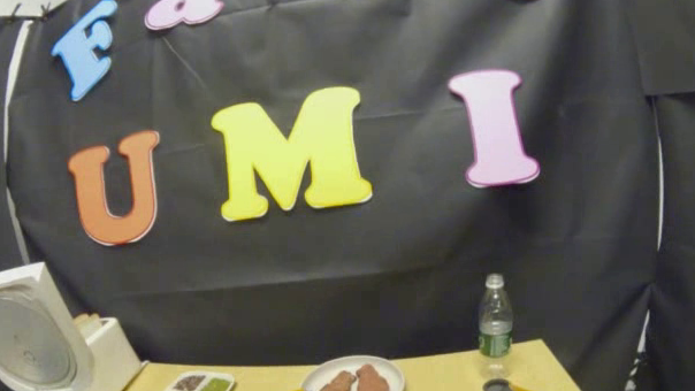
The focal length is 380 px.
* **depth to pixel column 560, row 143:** 78 cm
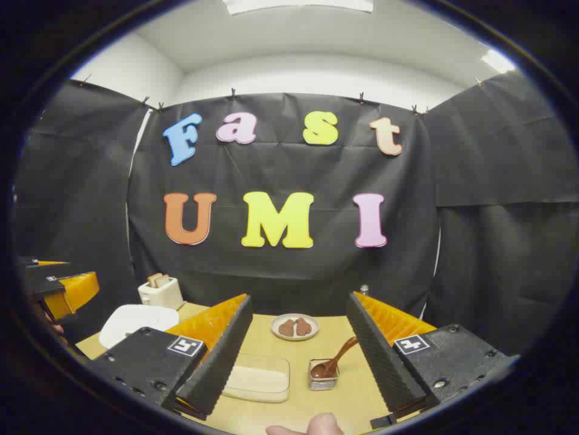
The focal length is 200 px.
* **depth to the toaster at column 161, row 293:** 64 cm
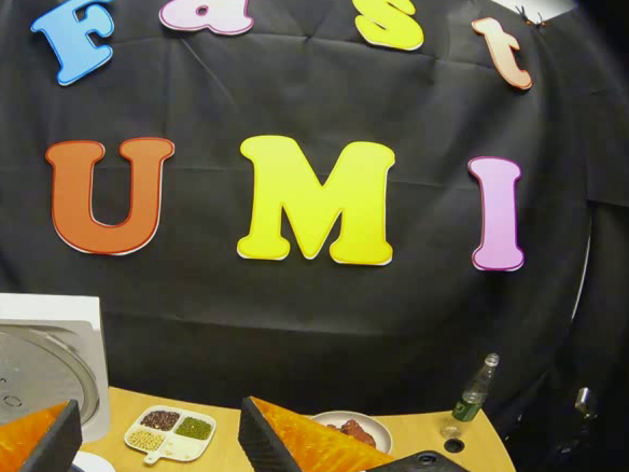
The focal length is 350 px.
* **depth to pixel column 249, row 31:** 64 cm
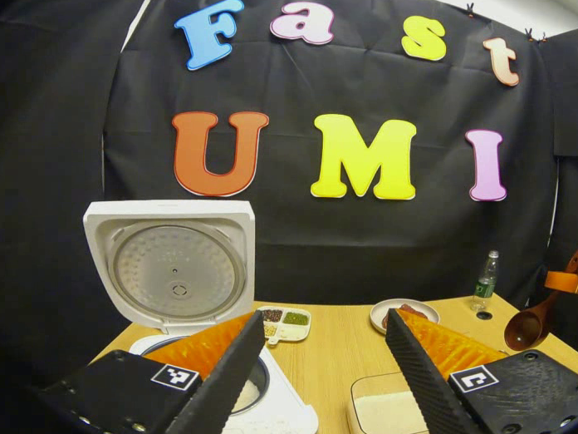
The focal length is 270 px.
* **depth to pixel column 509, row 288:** 71 cm
